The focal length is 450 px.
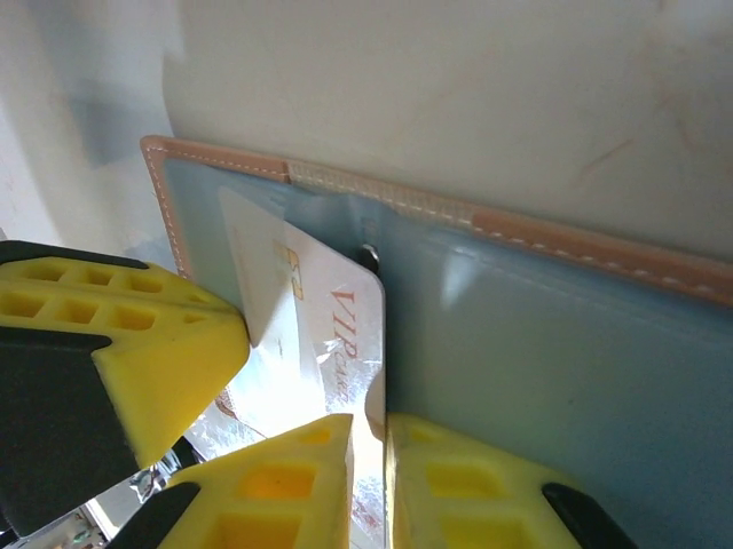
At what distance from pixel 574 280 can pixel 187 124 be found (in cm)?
9.8

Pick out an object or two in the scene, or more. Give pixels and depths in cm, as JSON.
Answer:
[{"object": "VIP card", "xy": [304, 332], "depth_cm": 10.2}]

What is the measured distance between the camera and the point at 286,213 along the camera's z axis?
0.294 ft

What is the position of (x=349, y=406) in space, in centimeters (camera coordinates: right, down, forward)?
(-0.3, 2.9, 9.9)

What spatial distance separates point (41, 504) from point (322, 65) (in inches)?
4.56

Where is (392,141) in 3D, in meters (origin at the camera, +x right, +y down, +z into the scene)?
(0.004, -0.021, 0.071)

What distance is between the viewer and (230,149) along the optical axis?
10.3 cm

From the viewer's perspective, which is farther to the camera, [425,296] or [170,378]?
[170,378]

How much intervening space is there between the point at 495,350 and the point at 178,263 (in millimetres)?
110

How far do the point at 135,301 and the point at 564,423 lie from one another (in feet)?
0.34

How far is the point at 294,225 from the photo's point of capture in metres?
0.09

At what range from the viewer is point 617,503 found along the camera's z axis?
0.226 feet

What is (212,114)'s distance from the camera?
4.07 inches

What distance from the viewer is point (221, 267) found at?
0.12 m

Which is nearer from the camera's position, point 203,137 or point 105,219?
point 203,137

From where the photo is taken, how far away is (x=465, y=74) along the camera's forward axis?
0.06 meters

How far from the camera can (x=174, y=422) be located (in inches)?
4.38

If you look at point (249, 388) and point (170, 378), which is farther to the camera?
point (249, 388)
